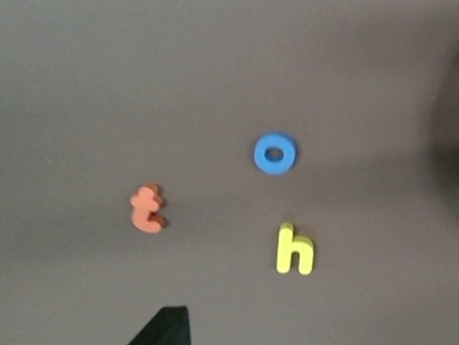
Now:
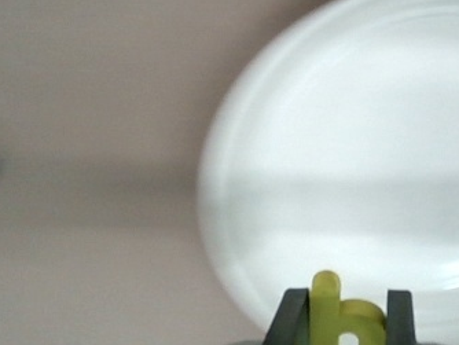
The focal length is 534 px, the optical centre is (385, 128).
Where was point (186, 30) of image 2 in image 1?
[436, 36]
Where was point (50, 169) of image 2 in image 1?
[344, 149]
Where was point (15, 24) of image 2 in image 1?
[328, 48]
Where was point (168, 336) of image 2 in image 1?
[419, 273]
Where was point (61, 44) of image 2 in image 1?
[356, 58]
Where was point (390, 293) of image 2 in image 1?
on the gripper
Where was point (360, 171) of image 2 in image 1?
out of view
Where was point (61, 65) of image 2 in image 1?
[355, 72]
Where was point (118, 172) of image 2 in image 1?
[389, 145]
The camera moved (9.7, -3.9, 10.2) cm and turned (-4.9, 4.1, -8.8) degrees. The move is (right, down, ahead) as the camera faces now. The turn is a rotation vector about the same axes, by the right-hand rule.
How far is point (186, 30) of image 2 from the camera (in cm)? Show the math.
Match in image 1: (436, 36)
Lens distortion: small
With the camera's turn undone = (436, 36) rotated by (4.9, -4.1, 8.8) degrees = (415, -5)
Shift in x = 415 - 186 = 229 px
Pixels from centre = 415 - 385 = 30 px
Depth = (focal length · move right - pixels from centre · move ahead) / shift = (534 · 9.7 - 30 · 10.2) / 229 = (5179.8 - 306) / 229 = 4873.8 / 229 = 21.3 cm
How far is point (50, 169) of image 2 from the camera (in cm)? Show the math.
Match in image 1: (344, 149)
Lens distortion: small
With the camera's turn undone = (344, 149) rotated by (4.9, -4.1, 8.8) degrees = (306, 94)
Shift in x = 306 - 50 = 256 px
Pixels from centre = 306 - 385 = -79 px
Depth = (focal length · move right - pixels from centre · move ahead) / shift = (534 · 9.7 - (-79) · 10.2) / 256 = (5179.8 - (-805.8)) / 256 = 5985.6 / 256 = 23.4 cm
